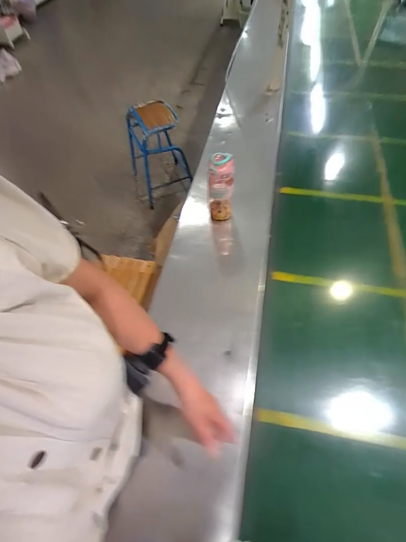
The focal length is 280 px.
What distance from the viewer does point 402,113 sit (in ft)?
4.096

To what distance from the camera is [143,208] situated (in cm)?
187.0

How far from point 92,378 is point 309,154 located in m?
1.085

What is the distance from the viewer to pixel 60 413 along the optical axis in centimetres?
22.0

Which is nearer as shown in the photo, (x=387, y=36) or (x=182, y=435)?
(x=182, y=435)

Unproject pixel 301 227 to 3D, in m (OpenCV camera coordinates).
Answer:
(0.513, -0.225, 1.476)

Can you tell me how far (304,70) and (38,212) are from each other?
5.293ft

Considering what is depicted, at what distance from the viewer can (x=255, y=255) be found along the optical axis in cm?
121.7

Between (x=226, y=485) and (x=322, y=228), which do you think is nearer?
(x=226, y=485)

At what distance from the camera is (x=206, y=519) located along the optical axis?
465 mm

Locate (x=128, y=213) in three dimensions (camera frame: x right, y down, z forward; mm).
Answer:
(-471, -364, 1797)

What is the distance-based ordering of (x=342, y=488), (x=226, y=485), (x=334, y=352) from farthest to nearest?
(x=334, y=352)
(x=342, y=488)
(x=226, y=485)

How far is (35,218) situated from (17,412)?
0.583 feet

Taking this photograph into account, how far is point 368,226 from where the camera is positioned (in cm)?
133.1

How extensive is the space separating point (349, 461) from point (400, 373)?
20.9 centimetres

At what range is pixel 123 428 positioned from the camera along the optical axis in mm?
433

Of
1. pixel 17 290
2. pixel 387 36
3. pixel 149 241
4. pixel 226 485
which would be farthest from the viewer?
pixel 387 36

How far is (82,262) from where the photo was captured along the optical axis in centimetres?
36.7

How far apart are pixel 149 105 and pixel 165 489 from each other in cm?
174.2

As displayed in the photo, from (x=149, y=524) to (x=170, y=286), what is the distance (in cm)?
49.0

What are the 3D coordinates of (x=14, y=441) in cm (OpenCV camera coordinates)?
(-13.1, 11.9, 19.7)

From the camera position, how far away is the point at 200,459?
1.700 feet

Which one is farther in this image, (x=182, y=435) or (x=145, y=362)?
(x=182, y=435)
